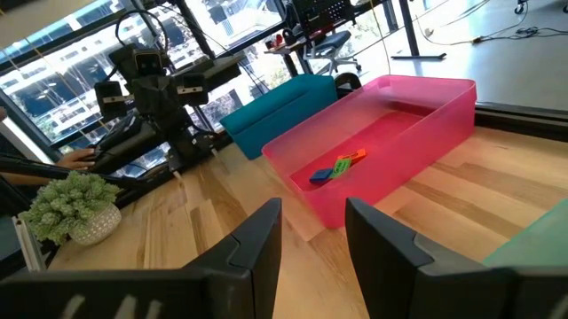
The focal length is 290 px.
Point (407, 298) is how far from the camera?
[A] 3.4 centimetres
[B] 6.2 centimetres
B
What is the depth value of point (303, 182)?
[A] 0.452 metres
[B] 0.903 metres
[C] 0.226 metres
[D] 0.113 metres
A
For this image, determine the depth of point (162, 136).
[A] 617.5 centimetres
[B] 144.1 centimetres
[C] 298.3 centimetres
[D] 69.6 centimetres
D
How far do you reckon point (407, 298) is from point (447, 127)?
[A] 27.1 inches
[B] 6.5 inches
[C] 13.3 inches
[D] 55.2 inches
C
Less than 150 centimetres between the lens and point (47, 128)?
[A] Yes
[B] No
B
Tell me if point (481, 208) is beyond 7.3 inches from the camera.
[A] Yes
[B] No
A
